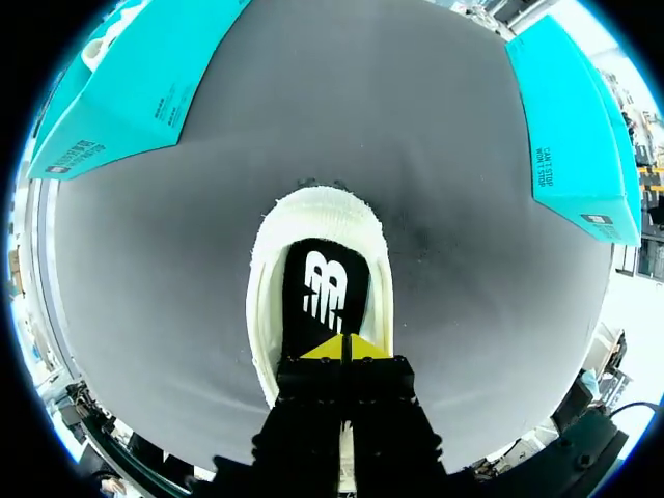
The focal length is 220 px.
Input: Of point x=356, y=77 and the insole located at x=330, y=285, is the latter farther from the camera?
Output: No
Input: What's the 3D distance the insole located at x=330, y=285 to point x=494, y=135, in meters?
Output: About 0.242 meters.
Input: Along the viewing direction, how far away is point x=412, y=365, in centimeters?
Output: The depth is 21.1 centimeters.
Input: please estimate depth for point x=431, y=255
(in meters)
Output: Roughly 0.192 meters from the viewpoint.
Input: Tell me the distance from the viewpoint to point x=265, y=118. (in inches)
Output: Maybe 6.2 inches.
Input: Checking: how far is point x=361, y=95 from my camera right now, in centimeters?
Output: Around 16.2 centimeters.
